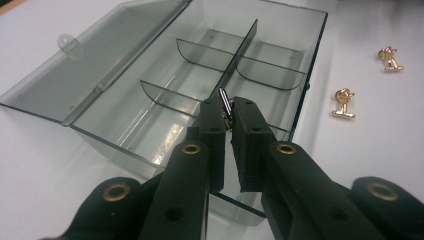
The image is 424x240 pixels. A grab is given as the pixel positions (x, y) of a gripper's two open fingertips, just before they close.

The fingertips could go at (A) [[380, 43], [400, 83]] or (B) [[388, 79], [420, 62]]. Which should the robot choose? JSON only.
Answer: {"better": "A", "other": "slips"}

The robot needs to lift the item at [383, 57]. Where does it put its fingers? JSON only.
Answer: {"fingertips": [[367, 66], [405, 51]]}

